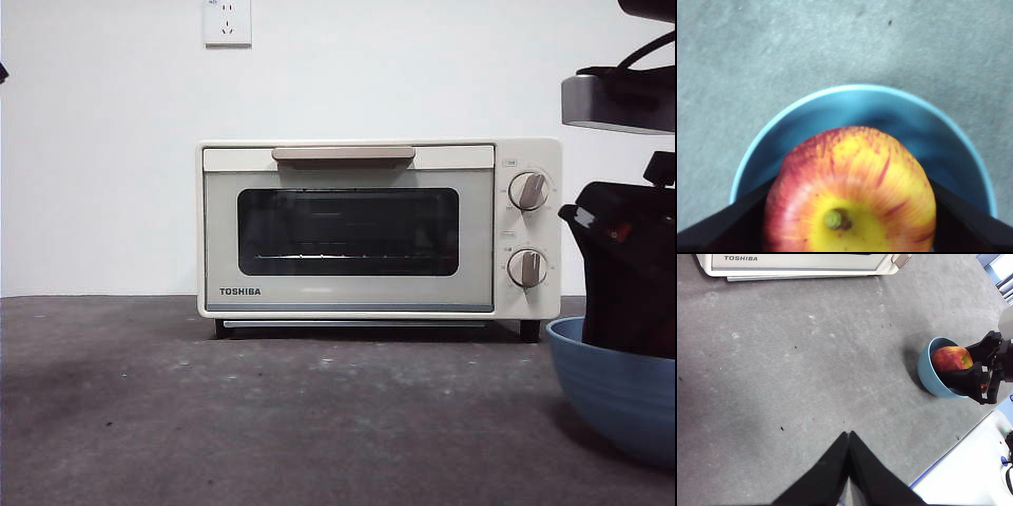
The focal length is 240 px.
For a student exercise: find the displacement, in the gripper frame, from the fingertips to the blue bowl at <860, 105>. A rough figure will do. 6 mm to the right, then 35 mm up, then 21 mm forward
